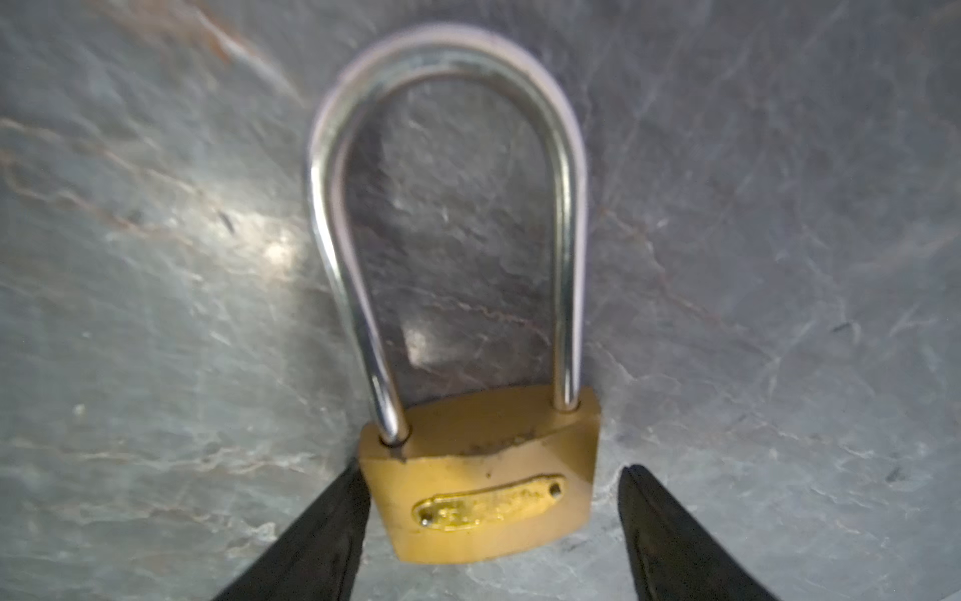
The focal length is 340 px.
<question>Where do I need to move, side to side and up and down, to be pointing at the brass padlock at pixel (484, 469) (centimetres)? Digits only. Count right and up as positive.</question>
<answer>0.0, 2.0</answer>
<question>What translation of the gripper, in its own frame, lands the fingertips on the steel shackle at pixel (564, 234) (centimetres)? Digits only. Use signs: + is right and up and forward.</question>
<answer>1.6, 6.8, 0.4</answer>
